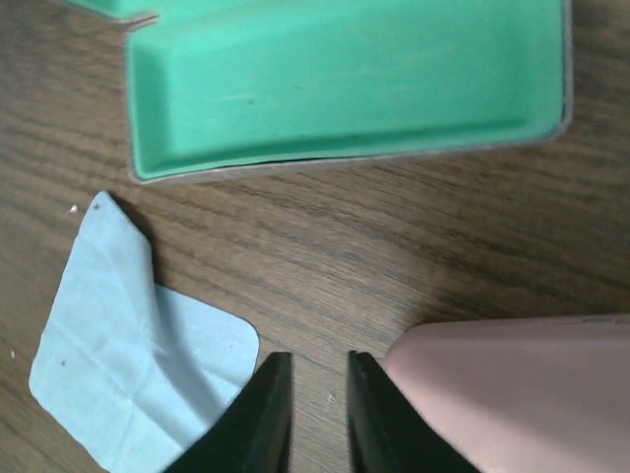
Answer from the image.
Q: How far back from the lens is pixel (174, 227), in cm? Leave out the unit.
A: 18.0
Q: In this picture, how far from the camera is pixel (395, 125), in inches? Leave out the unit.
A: 5.4
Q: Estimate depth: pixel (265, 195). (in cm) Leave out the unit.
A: 16.1
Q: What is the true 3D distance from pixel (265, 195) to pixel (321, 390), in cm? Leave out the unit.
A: 8.5
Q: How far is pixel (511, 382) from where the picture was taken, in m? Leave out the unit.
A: 0.103
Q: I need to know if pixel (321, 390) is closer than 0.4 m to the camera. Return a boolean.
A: true
